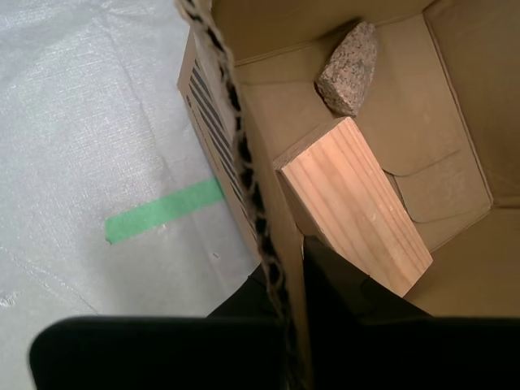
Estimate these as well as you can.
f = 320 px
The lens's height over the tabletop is 9.6 in.
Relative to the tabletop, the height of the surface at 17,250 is 0.0 in.
